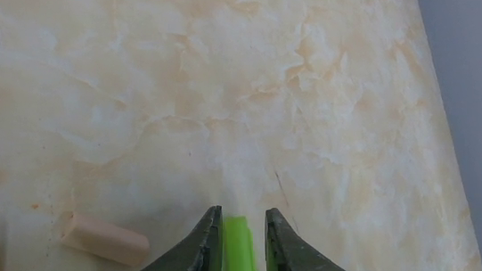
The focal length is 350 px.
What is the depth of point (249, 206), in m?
0.185
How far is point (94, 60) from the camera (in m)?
0.145
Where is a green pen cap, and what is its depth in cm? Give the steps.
Location: (237, 236)
Edge pixels: (227, 263), (253, 260)
Apparent span = √((253 - 227)² + (263 - 260)²) = 26 px
Actual span ≈ 1.3 cm
Distance from the camera = focal length × actual span / apparent span = 350 × 1.3 / 26 = 17.5 cm
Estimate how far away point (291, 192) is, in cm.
20.7
